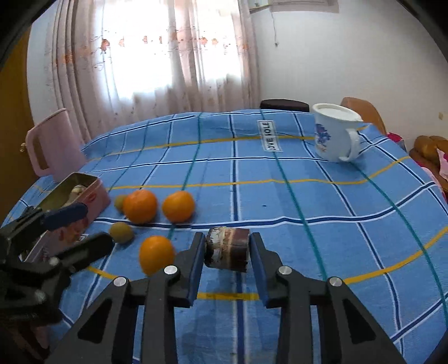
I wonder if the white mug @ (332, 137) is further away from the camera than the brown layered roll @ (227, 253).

yep

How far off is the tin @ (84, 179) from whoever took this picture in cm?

about 25.9 centimeters

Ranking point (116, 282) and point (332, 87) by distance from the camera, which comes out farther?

point (332, 87)

